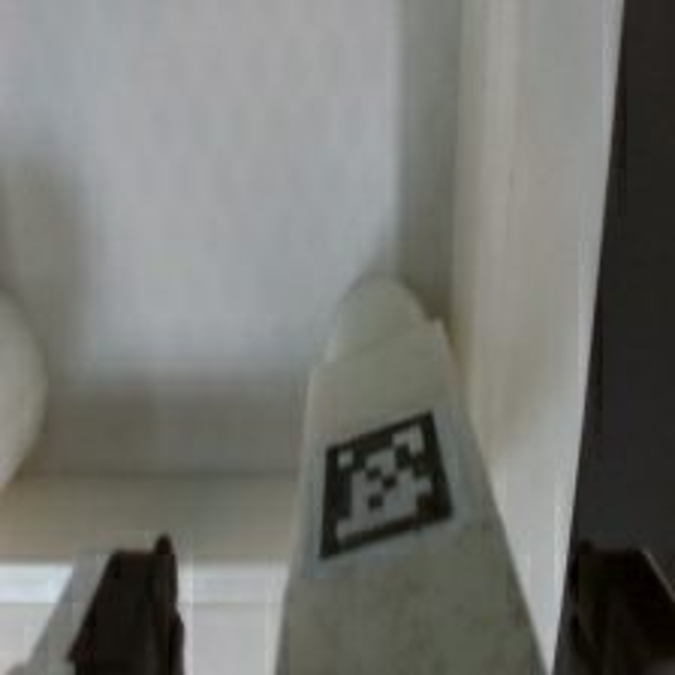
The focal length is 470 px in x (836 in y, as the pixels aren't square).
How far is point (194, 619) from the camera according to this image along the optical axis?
0.127 metres

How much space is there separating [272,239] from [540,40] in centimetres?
7.2

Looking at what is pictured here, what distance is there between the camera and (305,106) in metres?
0.125

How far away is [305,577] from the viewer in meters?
0.069

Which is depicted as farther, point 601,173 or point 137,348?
point 137,348

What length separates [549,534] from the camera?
11.9 centimetres

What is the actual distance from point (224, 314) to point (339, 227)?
0.036 metres

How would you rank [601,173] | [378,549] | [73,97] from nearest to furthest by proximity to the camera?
1. [378,549]
2. [601,173]
3. [73,97]

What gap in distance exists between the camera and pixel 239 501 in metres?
0.138

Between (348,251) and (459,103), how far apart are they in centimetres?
3.6

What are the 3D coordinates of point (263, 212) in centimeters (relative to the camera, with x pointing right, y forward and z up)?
(-2.2, 13.1, 1.8)

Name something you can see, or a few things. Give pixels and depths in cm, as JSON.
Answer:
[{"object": "leg", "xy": [408, 483], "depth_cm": 7.7}]

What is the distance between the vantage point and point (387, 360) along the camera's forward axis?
4.19 inches

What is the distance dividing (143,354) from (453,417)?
9.5 cm

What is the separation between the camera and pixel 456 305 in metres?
0.126

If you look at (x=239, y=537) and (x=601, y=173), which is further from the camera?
(x=239, y=537)

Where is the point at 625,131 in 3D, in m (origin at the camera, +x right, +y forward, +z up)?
(0.075, 0.127, 0.030)

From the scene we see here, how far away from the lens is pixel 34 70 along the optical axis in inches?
4.90
